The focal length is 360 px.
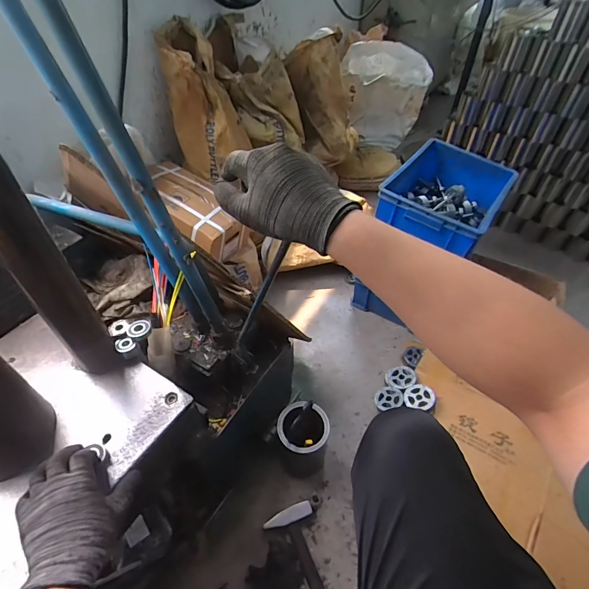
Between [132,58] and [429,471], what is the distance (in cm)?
130.2

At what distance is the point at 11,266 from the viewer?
441 mm

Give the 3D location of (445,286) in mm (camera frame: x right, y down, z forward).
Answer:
(129, -7, 312)

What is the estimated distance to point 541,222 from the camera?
154.3 cm

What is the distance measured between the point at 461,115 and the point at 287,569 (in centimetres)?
166.4

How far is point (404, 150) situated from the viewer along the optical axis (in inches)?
80.16

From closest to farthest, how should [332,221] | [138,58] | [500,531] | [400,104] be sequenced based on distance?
[332,221] < [500,531] < [138,58] < [400,104]

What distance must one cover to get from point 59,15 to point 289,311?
1.072 meters

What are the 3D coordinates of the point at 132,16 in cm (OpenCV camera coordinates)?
(-46.3, -79.5, 103.8)

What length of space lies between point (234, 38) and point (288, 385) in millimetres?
1273

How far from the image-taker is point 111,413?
0.578 metres

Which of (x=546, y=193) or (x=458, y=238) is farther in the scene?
(x=546, y=193)

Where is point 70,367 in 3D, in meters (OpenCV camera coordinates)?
(-0.388, 0.126, 0.627)

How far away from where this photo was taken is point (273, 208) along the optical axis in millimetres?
338

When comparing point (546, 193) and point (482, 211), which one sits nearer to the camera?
point (482, 211)

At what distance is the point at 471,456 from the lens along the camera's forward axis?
910 millimetres

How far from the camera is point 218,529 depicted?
81.4cm

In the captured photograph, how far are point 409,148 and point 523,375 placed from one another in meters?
2.002

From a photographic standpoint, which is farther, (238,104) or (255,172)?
(238,104)

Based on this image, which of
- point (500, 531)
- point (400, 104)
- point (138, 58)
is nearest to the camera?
point (500, 531)

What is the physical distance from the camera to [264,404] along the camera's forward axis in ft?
3.111

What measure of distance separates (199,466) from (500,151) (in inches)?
61.75

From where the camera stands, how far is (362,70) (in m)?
1.749
